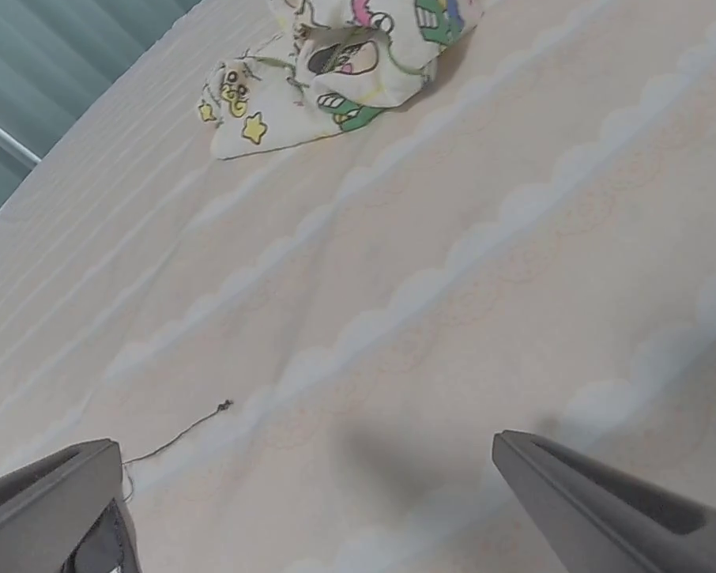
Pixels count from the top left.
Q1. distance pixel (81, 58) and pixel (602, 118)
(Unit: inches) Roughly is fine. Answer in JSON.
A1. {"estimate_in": 64}

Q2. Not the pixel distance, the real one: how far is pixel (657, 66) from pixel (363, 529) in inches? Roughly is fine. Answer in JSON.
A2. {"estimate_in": 9}

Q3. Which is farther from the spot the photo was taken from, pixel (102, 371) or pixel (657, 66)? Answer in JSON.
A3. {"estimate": "pixel (102, 371)"}

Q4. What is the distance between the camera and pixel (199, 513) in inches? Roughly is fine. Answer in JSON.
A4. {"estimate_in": 6}

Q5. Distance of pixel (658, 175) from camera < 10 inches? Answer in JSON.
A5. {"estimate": true}

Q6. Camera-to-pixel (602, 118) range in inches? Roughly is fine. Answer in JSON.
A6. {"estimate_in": 6}

